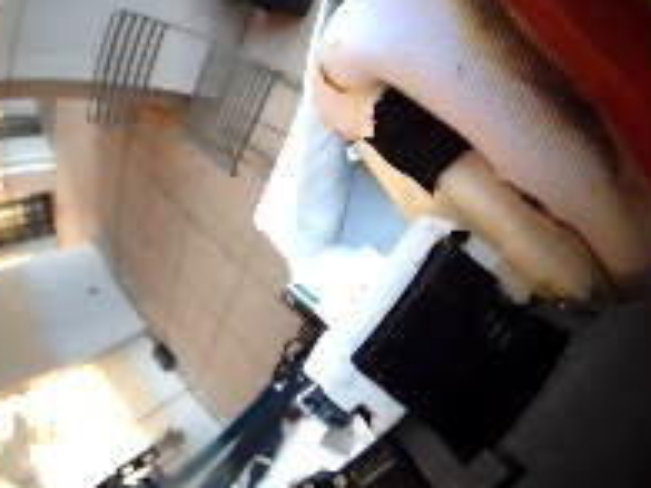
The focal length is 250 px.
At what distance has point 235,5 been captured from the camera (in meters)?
0.974

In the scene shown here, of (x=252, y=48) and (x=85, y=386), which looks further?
(x=85, y=386)

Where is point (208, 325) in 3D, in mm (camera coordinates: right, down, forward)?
(-977, 729, 1999)

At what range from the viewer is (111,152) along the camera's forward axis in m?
2.176

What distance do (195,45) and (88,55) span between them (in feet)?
1.838

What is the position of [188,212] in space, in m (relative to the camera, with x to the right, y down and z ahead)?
(-1.041, -0.237, 1.757)

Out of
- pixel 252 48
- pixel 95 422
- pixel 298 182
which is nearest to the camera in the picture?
pixel 298 182

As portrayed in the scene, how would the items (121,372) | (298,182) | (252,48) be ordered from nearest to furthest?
(298,182) → (252,48) → (121,372)

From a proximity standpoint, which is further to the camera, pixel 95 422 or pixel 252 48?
pixel 95 422

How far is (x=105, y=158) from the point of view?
2.288 metres

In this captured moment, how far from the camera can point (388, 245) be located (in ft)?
1.292

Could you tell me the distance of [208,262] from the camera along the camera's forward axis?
1.787 meters

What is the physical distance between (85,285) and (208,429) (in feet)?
8.476

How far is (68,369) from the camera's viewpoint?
1725 mm

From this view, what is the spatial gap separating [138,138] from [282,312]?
2.090 meters

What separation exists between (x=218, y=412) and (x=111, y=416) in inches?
46.55

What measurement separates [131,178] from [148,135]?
1.940 feet

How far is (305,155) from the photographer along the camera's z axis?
26.3cm

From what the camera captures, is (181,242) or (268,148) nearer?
(268,148)

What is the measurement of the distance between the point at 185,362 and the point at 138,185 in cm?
199.6

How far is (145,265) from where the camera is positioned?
2.309 meters

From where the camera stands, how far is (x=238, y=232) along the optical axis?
5.167 ft

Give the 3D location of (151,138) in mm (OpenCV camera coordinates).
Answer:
(-1488, -924, 1770)
